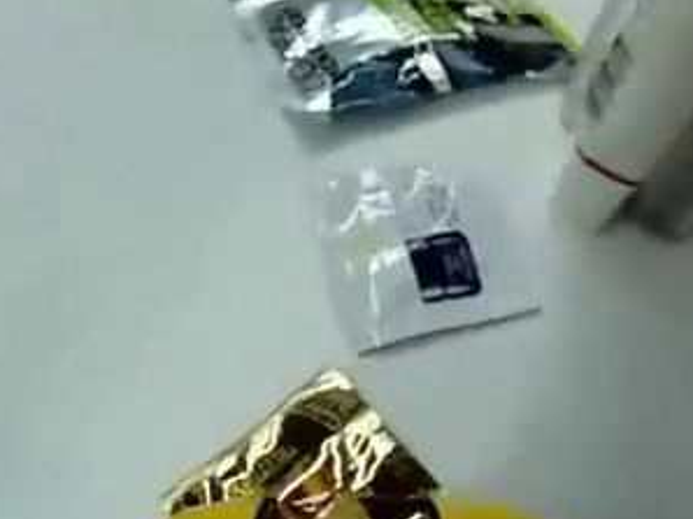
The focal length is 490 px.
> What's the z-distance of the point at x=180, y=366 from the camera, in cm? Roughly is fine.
roughly 14 cm
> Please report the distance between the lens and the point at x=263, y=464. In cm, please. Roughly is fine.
roughly 13 cm
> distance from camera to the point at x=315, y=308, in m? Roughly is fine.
roughly 0.15 m
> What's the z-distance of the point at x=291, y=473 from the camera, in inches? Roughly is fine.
roughly 5 in
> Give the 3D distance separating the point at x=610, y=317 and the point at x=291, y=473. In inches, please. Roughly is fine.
roughly 4 in
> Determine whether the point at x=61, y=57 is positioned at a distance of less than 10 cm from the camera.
no
